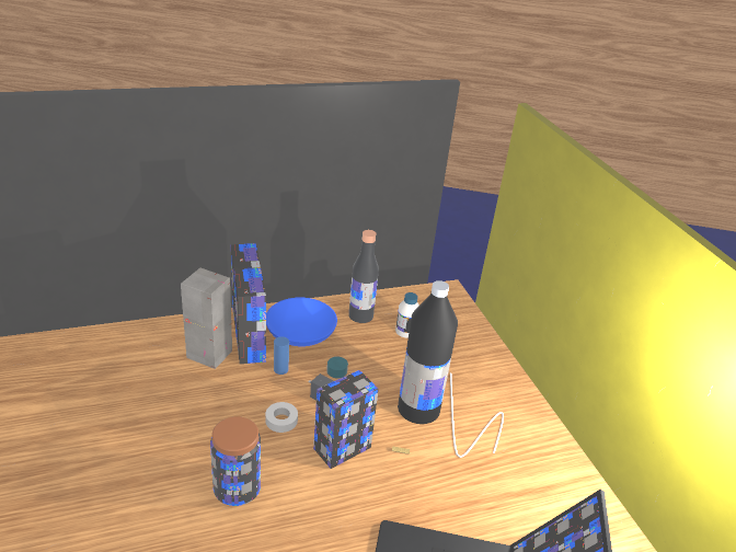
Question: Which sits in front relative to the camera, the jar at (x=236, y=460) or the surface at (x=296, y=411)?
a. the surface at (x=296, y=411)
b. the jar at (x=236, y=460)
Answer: b. the jar at (x=236, y=460)

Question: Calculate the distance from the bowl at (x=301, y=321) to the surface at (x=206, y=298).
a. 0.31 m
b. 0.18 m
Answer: a. 0.31 m

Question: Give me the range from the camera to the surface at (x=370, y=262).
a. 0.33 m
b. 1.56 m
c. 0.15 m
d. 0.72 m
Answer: b. 1.56 m

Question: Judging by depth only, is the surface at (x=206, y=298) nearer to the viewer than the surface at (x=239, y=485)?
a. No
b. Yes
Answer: a. No

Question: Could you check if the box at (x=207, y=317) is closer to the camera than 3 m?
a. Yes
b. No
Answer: a. Yes

